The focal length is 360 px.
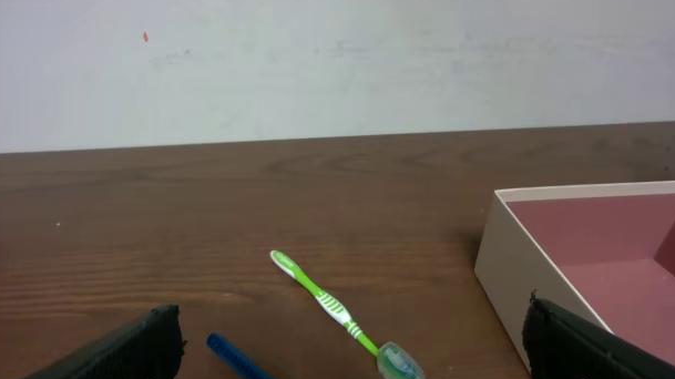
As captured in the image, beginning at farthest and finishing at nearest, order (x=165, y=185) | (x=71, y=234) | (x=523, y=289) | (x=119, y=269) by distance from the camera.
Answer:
(x=165, y=185), (x=71, y=234), (x=119, y=269), (x=523, y=289)

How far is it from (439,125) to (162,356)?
0.603 meters

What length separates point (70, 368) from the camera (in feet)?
0.204

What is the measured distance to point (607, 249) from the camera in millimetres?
339

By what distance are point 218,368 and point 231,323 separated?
0.040 meters

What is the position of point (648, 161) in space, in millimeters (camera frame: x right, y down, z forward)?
(476, -43, 533)

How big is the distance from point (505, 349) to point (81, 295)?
1.193 feet

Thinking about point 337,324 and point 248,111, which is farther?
point 248,111

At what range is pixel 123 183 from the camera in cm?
49.5

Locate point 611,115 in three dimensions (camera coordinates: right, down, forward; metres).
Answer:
(0.509, -0.137, 0.651)

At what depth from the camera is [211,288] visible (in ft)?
1.078

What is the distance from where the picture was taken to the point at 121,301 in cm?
31.6

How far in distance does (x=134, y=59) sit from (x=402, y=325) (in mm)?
512

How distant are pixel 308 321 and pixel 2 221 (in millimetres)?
393

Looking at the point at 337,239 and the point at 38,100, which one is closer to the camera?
the point at 337,239

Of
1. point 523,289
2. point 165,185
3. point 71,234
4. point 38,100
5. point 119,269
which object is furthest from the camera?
point 38,100

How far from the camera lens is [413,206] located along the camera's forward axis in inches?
17.20

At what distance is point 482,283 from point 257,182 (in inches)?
12.11

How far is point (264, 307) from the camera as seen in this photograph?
12.19 inches

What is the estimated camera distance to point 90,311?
1.009 ft

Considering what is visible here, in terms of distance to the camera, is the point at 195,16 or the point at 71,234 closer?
the point at 71,234

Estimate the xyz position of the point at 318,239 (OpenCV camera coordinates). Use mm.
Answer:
(-20, 54, 387)

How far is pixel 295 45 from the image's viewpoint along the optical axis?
1.755 feet
